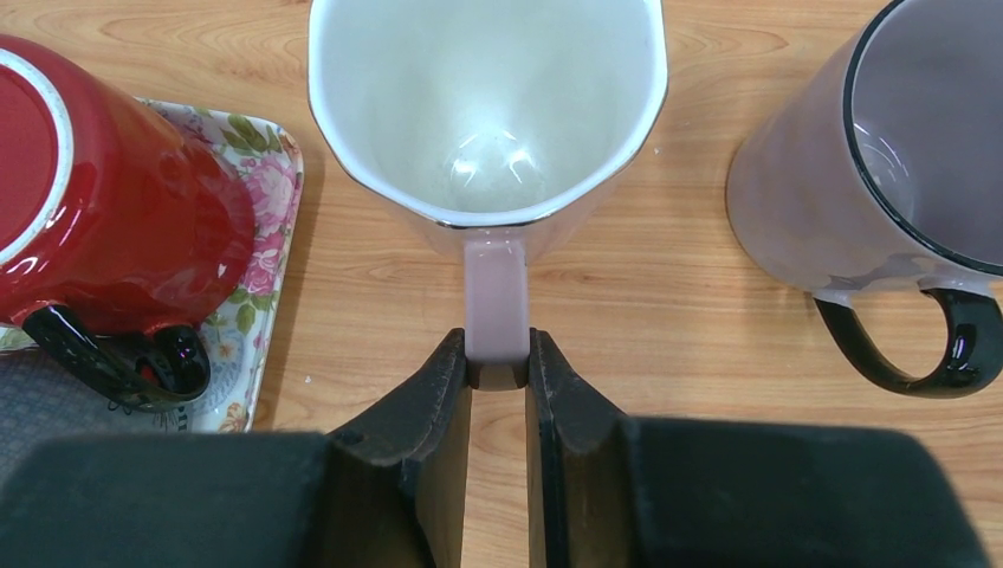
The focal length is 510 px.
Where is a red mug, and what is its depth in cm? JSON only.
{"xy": [127, 210], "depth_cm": 14.7}
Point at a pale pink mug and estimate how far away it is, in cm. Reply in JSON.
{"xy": [485, 99], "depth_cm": 17.3}
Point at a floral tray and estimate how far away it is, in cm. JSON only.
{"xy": [50, 407], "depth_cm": 15.2}
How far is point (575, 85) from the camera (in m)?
0.150
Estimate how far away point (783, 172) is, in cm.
17.0
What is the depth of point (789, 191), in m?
0.169
